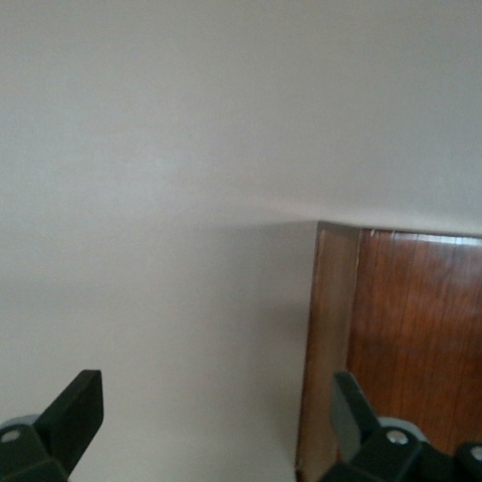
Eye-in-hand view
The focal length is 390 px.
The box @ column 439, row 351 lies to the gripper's right.
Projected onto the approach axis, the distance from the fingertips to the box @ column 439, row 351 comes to 0.132 meters.
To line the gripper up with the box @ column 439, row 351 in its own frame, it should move 0.163 meters to the right and 0.032 meters down.
